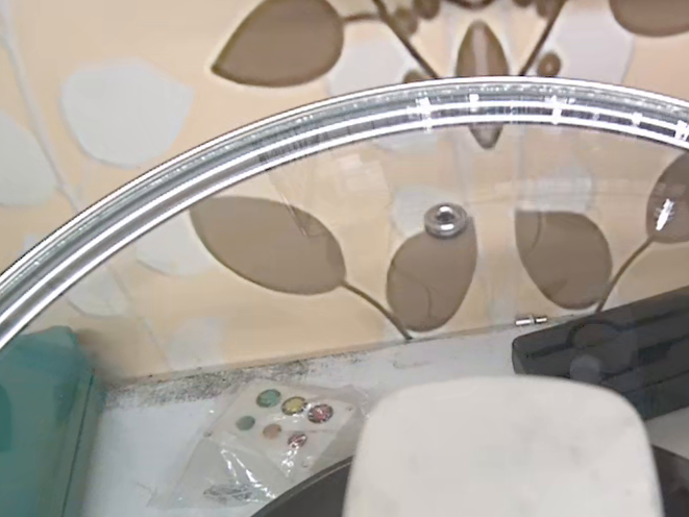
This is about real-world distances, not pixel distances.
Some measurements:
[INFO] the spot at pixel (98, 351) to the spot at pixel (304, 147) straight line: 16.5 inches
[INFO] lens-to-spot at pixel (98, 351) distance: 23.2 inches
[INFO] camera depth of the spot at pixel (136, 347): 23.2 inches
[INFO] the spot at pixel (304, 147) z-depth: 8.8 inches
